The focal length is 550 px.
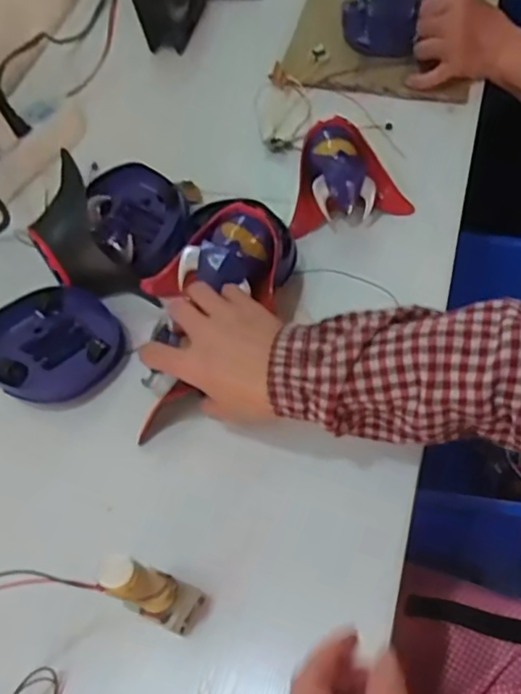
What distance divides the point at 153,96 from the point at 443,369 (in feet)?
1.991

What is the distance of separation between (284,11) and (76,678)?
859 mm

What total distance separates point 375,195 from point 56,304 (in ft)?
1.035

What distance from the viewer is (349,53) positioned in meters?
0.779

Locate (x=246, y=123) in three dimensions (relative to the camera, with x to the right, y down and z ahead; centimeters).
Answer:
(0.4, -27.0, 86.6)

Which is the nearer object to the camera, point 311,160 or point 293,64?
point 311,160

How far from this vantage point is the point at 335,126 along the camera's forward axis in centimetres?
60.6

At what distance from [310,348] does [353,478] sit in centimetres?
12.1

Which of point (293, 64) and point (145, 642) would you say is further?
point (293, 64)

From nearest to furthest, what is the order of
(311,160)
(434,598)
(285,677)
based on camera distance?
(285,677) < (434,598) < (311,160)

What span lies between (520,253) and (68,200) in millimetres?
528

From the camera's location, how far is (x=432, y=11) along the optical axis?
0.700 meters

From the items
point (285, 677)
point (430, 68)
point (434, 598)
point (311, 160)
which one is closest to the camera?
point (285, 677)

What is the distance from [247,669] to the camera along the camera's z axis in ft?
1.196

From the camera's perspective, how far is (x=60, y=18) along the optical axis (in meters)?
0.909

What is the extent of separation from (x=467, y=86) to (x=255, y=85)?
0.969 ft

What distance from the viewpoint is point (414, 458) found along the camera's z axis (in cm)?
42.9

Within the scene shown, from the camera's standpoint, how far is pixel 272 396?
383 mm

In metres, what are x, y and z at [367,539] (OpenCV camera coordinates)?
(0.088, 0.158, 0.416)

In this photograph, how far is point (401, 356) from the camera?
0.356 m

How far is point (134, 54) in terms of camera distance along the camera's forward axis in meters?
0.818

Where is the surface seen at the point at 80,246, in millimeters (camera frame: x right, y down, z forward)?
(-142, -69, 574)
